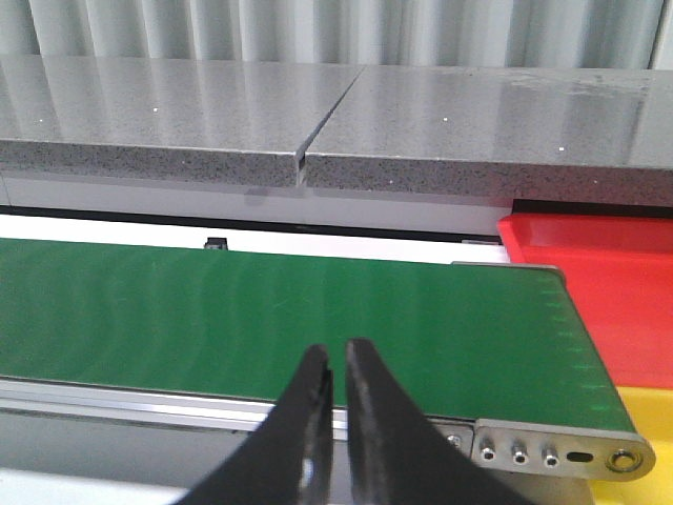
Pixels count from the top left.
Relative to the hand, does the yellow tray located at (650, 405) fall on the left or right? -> Right.
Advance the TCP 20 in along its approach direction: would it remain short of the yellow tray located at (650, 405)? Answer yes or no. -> No.
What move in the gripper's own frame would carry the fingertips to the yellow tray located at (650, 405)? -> 7.5 in to the right, 5.4 in down, 6.6 in forward.
